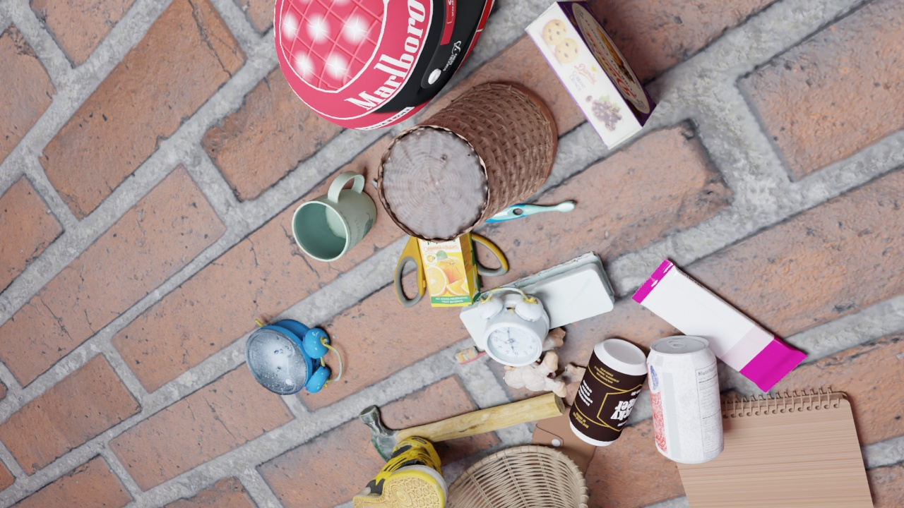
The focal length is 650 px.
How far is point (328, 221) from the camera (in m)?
0.828
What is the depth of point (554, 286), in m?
0.808
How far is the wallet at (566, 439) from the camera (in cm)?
92.2
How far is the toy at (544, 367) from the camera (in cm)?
87.4
